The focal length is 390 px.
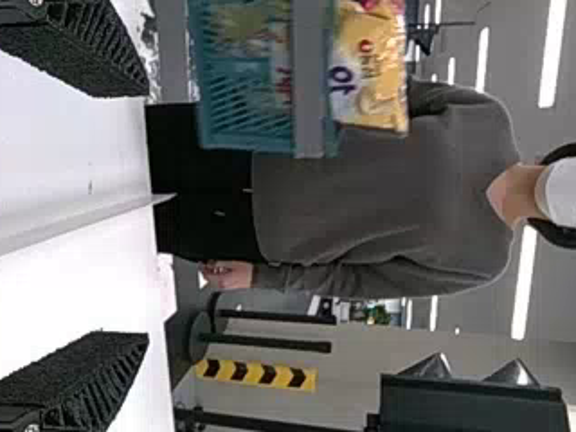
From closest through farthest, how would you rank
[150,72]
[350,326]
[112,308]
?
[112,308], [150,72], [350,326]

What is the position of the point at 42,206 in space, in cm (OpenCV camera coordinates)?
(-26.2, -1.1, 42.1)

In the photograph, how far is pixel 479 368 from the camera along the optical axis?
2.51m

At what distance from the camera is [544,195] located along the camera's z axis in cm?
74.6

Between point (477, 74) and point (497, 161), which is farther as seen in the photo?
point (477, 74)

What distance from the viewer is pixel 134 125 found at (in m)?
0.57

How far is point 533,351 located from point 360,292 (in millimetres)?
2481

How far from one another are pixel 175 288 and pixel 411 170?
1.85 m

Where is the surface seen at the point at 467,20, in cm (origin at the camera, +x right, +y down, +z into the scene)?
(303.3, -331.4, 647.2)

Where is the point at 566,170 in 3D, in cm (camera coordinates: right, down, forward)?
(53.0, -8.8, 72.5)

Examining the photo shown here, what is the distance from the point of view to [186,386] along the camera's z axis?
246.6cm

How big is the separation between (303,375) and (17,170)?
2.32 metres

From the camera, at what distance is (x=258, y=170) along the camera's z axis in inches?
32.05

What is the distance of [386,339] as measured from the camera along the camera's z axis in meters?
2.89

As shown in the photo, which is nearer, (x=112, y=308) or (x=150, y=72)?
(x=112, y=308)

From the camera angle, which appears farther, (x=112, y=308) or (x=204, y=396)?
(x=204, y=396)

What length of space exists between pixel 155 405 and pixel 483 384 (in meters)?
1.43

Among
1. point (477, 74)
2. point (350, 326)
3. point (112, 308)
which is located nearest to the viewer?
point (112, 308)

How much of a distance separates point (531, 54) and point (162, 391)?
4652 mm

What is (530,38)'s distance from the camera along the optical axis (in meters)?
3.95

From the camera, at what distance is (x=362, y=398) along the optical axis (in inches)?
94.28

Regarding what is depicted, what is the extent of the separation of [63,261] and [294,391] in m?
2.33

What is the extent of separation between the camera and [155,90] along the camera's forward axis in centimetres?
200.1
